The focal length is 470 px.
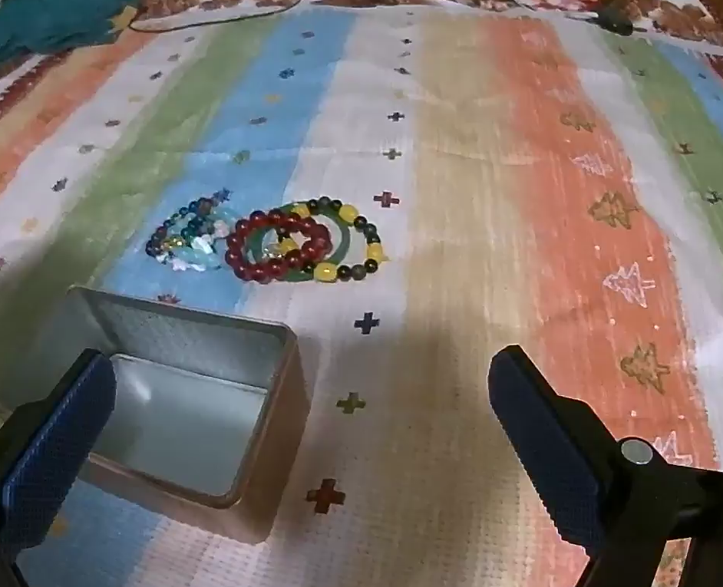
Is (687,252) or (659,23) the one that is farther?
(659,23)

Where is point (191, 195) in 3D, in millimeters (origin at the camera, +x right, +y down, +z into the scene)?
(-147, -84, 384)

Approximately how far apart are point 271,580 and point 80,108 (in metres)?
0.58

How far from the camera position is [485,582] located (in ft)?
0.62

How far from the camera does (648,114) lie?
44.2 centimetres

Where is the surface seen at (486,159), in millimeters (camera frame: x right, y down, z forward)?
(110, -113, 387)

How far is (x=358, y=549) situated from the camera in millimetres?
201

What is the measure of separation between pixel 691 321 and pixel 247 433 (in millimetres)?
302

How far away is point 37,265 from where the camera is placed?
1.076ft

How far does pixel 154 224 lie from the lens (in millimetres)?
361

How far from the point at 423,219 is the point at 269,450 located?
0.21m

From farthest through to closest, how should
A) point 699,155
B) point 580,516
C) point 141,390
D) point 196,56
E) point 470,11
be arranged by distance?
point 470,11
point 196,56
point 699,155
point 141,390
point 580,516

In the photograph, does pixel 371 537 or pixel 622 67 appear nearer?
pixel 371 537

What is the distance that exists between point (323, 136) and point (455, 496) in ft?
1.08

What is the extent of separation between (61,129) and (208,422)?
1.465ft

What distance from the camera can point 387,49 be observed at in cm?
54.3

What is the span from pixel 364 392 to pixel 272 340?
0.07 meters

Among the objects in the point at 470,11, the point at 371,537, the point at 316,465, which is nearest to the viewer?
the point at 371,537

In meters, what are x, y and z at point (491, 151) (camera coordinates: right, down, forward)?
(0.117, -0.122, 0.393)

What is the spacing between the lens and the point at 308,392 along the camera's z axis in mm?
267

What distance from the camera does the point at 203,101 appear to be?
486 millimetres

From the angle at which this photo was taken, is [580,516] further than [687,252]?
No

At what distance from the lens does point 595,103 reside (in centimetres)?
45.0
